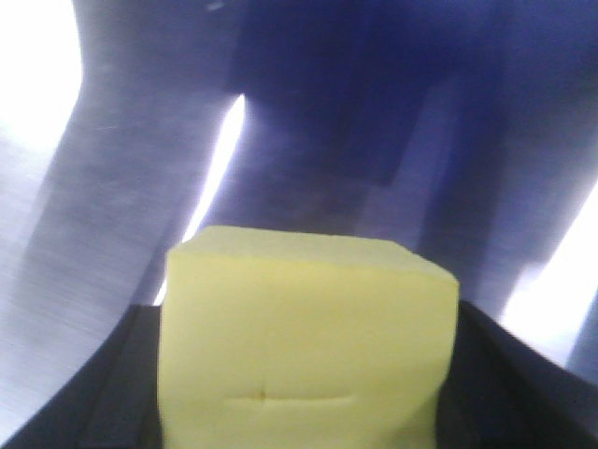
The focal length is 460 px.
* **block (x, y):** column 304, row 337
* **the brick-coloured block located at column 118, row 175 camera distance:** no brick-coloured block in this image
